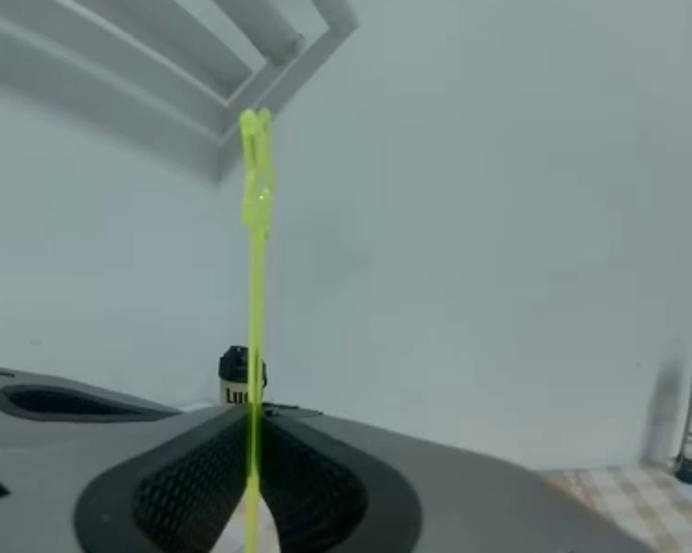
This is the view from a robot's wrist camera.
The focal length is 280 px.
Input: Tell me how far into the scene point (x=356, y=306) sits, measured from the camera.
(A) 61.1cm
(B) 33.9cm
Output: (A)
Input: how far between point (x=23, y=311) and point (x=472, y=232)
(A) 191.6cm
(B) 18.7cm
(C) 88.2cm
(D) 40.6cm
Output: (C)
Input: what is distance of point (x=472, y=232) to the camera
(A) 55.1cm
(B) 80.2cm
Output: (A)
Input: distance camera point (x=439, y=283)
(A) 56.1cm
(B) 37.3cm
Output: (A)
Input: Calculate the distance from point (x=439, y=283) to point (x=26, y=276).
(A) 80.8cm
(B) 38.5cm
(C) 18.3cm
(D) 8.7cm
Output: (A)
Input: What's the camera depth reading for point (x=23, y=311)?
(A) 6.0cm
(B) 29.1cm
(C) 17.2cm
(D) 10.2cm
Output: (B)
